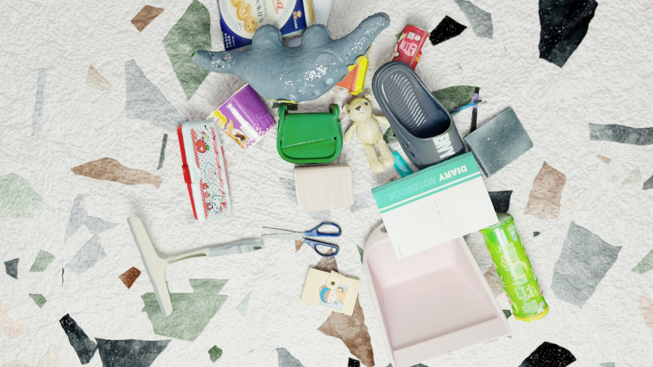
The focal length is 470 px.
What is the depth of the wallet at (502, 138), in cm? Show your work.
Edge pixels: (475, 158), (522, 126)
True span parallel to the image plane ≈ 11.6 cm
Apparent span = √((522 - 475)² + (158 - 126)²) = 57 px
Distance = focal length × true span / apparent span = 470 × 11.6 / 57 = 95.6 cm
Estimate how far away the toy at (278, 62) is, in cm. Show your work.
Edge pixels: (191, 55), (378, 35)
True span parallel to the image plane ≈ 33.2 cm
Apparent span = √((378 - 191)² + (55 - 35)²) = 188 px
Distance = focal length × true span / apparent span = 470 × 33.2 / 188 = 83.0 cm
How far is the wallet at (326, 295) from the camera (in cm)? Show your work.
Edge pixels: (304, 283), (357, 298)
True span parallel to the image plane ≈ 11.6 cm
Apparent span = √((357 - 304)² + (298 - 283)²) = 55 px
Distance = focal length × true span / apparent span = 470 × 11.6 / 55 = 99.1 cm
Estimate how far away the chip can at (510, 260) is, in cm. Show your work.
Edge pixels: (497, 214), (538, 319)
True span parallel to the image plane ≈ 23.1 cm
Apparent span = √((538 - 497)² + (319 - 214)²) = 113 px
Distance = focal length × true span / apparent span = 470 × 23.1 / 113 = 96.1 cm
